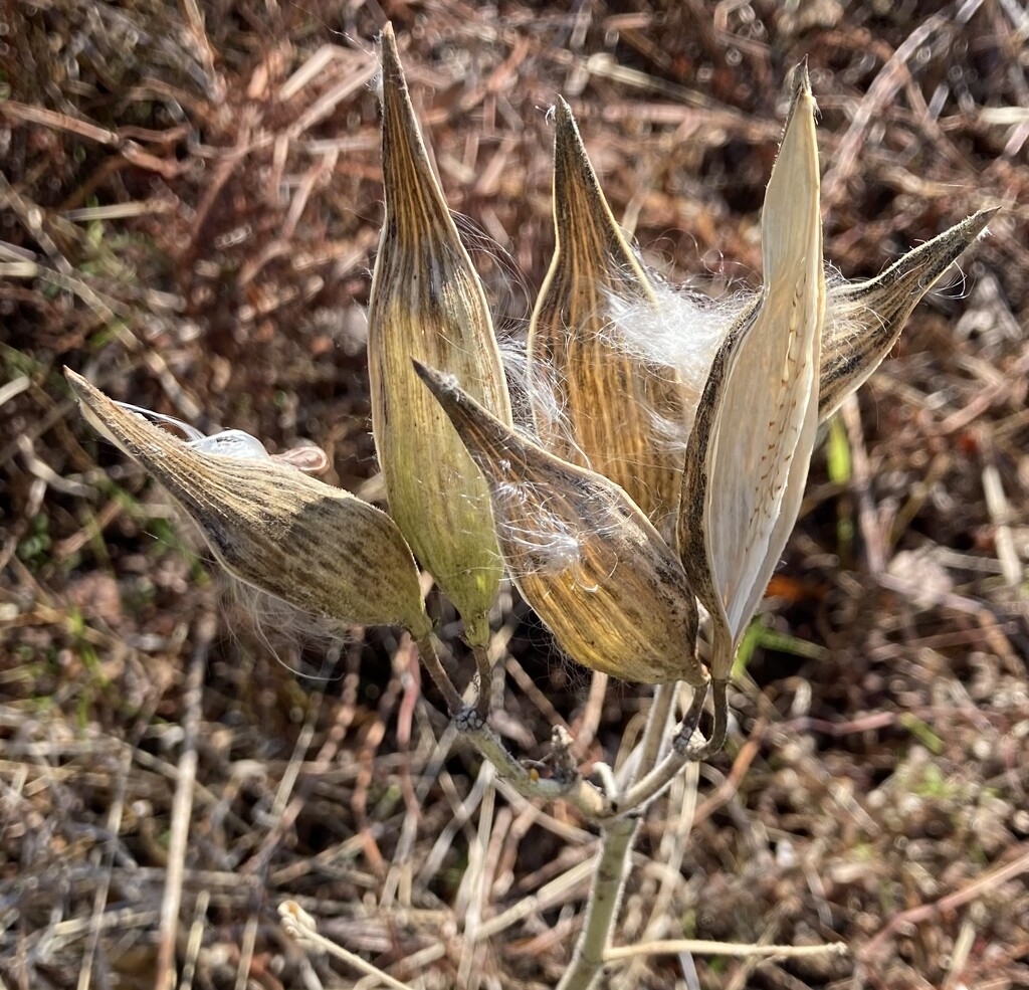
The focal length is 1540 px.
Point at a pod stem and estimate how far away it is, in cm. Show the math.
Location: (440, 675)
Opposite edges: (422, 638), (459, 715)
Apparent span = sqrt((459 - 422)**2 + (715 - 638)**2) = 85 px
True span ~ 1.3 cm
Distance = focal length * true span / apparent span = 1540 * 1.3 / 85 = 23.6 cm
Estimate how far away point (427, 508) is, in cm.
23.1
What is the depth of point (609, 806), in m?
0.251
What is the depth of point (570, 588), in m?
0.224
